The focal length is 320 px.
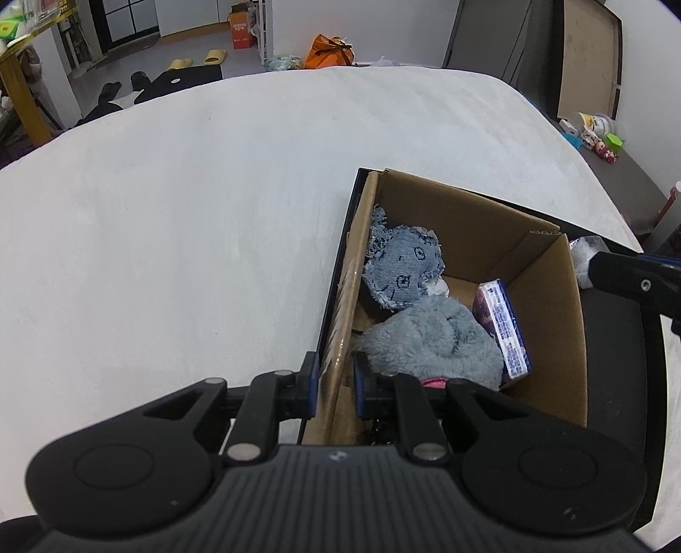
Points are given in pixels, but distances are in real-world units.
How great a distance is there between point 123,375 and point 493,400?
0.26 m

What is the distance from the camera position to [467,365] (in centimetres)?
15.3

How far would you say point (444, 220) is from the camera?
202mm

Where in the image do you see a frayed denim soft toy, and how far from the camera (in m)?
(402, 264), 0.196 m

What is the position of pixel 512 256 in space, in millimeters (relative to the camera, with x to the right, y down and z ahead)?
(134, -20, 213)

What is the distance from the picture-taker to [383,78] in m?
0.45

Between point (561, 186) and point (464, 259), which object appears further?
point (561, 186)

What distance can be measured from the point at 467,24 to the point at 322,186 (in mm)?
1437

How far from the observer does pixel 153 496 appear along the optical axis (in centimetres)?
4.1

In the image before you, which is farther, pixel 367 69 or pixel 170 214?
pixel 367 69

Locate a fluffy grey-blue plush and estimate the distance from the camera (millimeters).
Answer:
(434, 340), 164 millimeters

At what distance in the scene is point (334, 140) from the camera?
0.35 m

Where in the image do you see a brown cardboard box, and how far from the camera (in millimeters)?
[451,213], 195 millimeters

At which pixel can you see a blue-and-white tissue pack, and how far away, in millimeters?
(505, 328), 179 millimeters

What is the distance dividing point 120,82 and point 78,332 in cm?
203.0

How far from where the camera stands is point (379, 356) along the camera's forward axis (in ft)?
0.57

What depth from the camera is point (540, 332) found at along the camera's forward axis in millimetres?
184

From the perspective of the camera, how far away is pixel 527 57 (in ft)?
1.55

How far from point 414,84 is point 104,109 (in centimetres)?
107.3

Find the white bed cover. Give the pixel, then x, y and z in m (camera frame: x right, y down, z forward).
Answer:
(192, 213), at (-0.142, -0.069, 0.289)

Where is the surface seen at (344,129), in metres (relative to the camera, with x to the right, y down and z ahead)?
(0.011, -0.191, 0.364)

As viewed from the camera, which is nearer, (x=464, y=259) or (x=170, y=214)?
(x=464, y=259)
